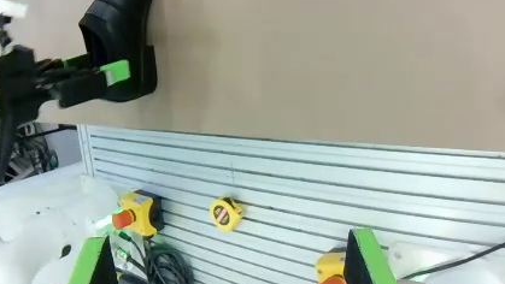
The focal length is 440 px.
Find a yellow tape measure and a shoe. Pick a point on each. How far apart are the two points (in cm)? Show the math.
Yellow tape measure: at (224, 211), depth ~ 77.9 cm
Shoe: at (115, 24), depth ~ 55.0 cm
Gap across the image ~ 32.4 cm
Depth gap = 77.9 - 55.0 = 22.9 cm
Straight-line distance = sqrt(gap across the image**2 + depth gap**2) = sqrt(32.4**2 + 22.9**2) = 39.7 cm
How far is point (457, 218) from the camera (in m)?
0.52
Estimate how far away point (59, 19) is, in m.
0.79
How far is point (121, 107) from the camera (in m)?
0.71
